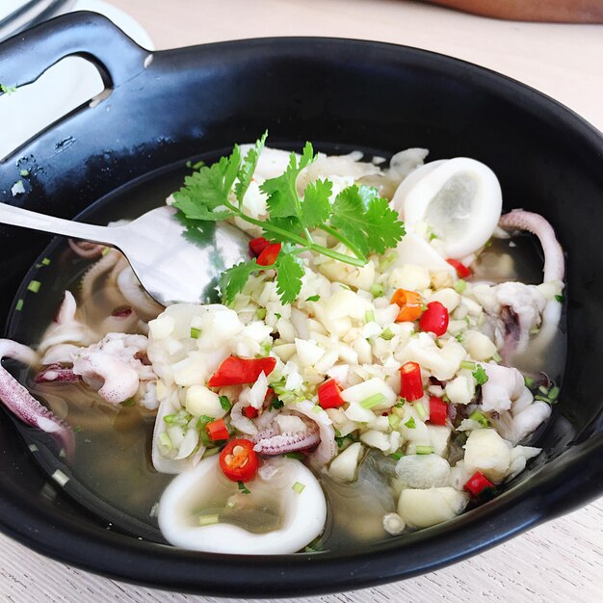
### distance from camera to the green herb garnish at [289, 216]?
about 353mm

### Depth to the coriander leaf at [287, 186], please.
about 355mm

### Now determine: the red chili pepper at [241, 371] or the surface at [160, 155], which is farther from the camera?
the surface at [160, 155]

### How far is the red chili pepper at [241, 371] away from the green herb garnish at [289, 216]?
about 59mm

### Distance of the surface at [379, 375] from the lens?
about 328mm

